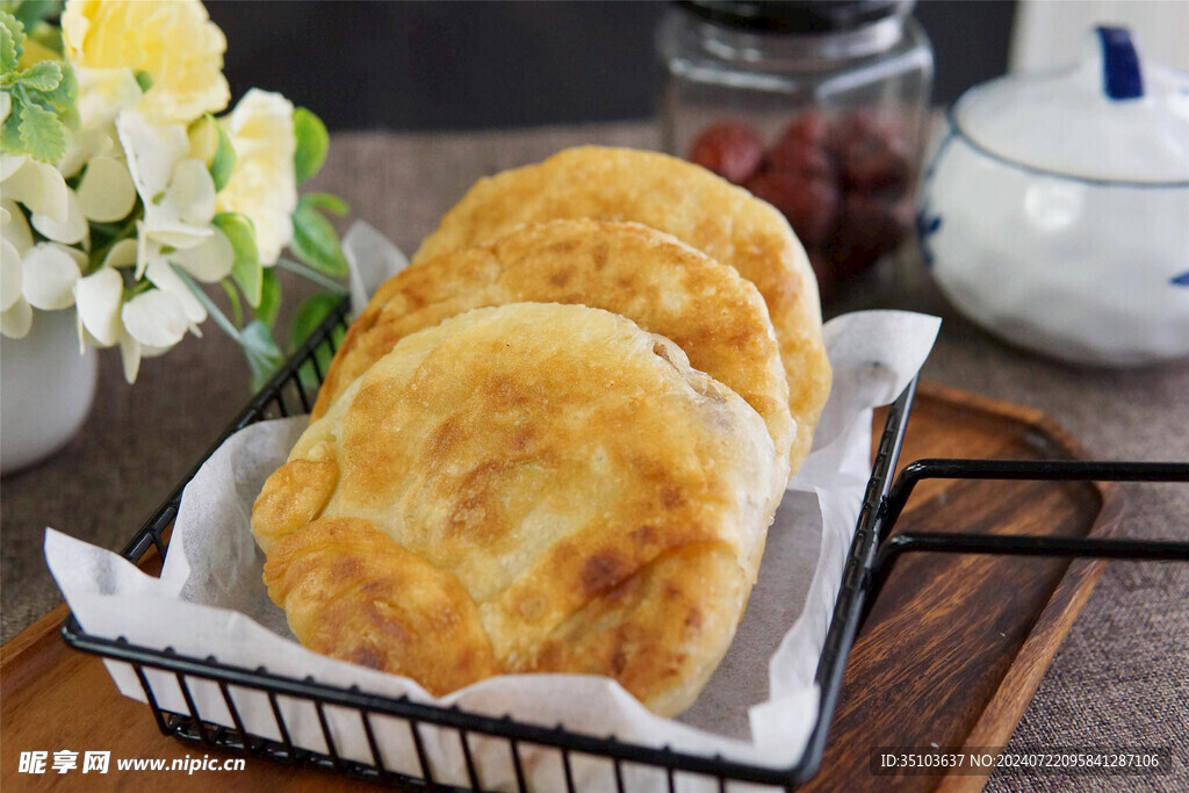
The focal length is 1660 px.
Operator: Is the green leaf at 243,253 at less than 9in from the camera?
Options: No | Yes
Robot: No
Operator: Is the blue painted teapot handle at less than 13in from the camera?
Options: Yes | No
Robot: No
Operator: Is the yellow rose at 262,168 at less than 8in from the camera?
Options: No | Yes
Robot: No
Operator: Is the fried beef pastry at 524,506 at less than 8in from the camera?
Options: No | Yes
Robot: No
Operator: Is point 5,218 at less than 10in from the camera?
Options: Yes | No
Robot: No
